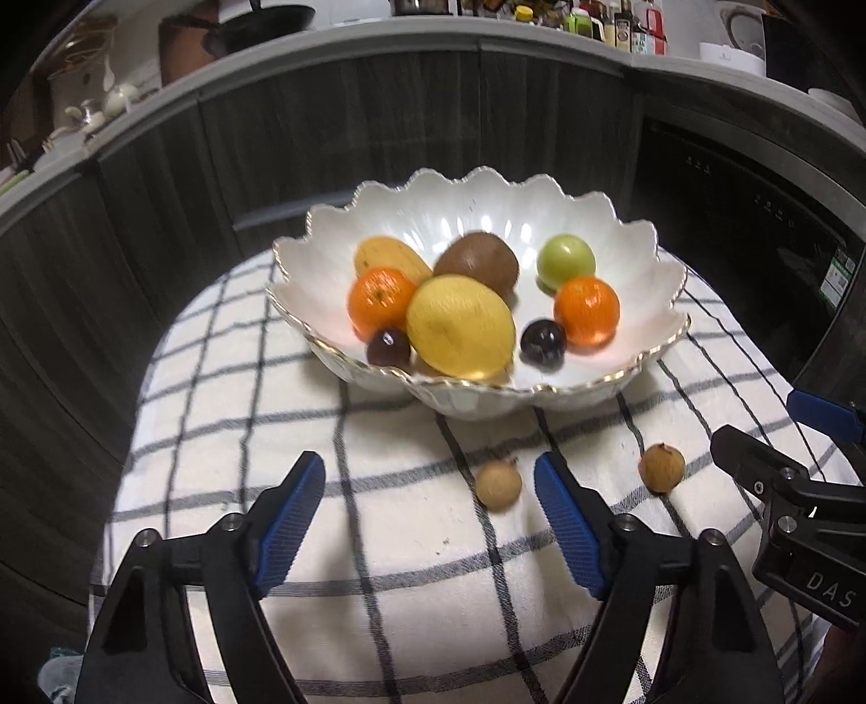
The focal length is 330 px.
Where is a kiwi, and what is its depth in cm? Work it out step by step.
Position in the image: (479, 255)
Edge pixels: (446, 249), (518, 273)
Span in pixels = √((518 - 446)² + (273 - 249)²) = 76 px
Physical span ≈ 5.2 cm
Distance from the camera = focal length × physical span / span in pixels = 330 × 5.2 / 76 = 22.6 cm
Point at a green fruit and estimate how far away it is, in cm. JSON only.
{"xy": [566, 258], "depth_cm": 22.3}
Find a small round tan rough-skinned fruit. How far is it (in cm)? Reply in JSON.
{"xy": [663, 463], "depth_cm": 13.7}
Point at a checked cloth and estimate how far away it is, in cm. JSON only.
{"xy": [413, 595], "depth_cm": 12.2}
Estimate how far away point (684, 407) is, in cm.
17.8
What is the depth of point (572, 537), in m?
0.075
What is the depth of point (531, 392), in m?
0.124
